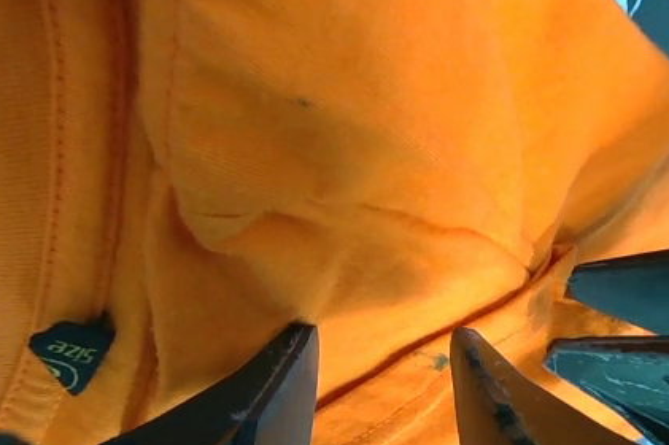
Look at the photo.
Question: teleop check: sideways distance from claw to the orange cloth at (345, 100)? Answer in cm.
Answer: 0.6 cm to the left.

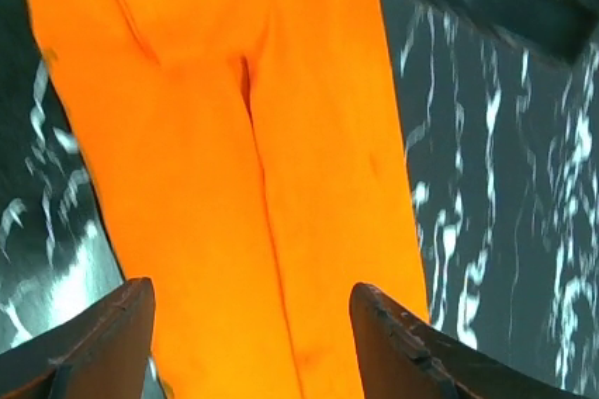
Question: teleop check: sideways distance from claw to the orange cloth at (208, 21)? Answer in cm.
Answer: 2.7 cm to the left.

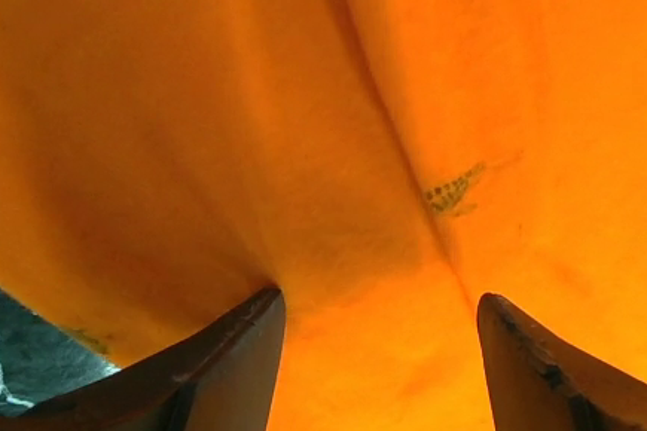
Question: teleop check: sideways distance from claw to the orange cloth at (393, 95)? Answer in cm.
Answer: 0.4 cm to the right.

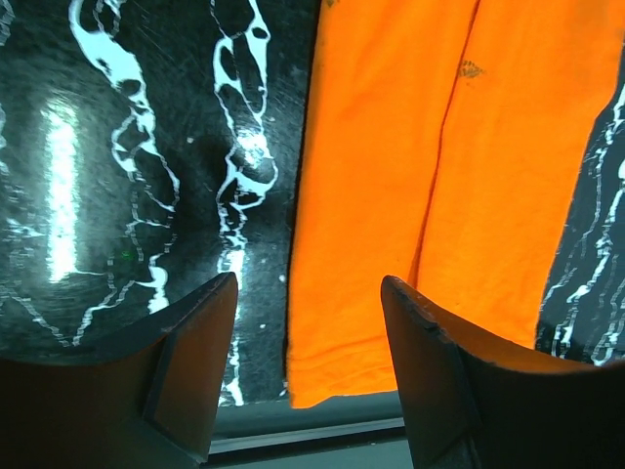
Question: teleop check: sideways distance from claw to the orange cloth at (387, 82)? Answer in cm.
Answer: 3.8 cm to the right.

